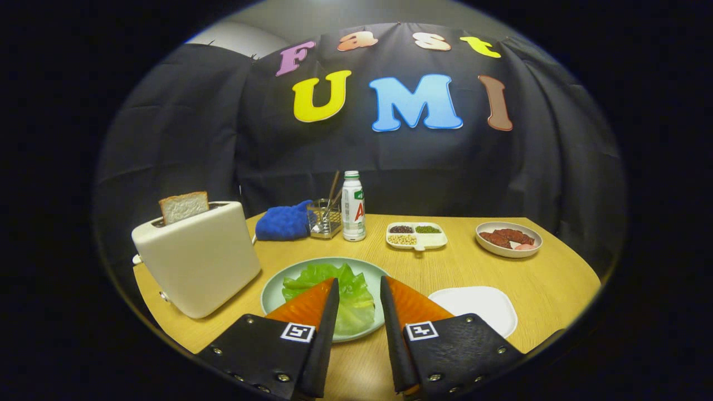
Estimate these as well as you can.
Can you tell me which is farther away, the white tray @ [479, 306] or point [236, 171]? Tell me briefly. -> Between the white tray @ [479, 306] and point [236, 171], the object deeper in the scene is point [236, 171].
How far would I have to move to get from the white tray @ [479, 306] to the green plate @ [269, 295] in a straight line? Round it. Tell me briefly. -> The 3D distance between the white tray @ [479, 306] and the green plate @ [269, 295] comes to 13 inches.
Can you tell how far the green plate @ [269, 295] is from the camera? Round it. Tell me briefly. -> The camera is separated from the green plate @ [269, 295] by 9 inches.
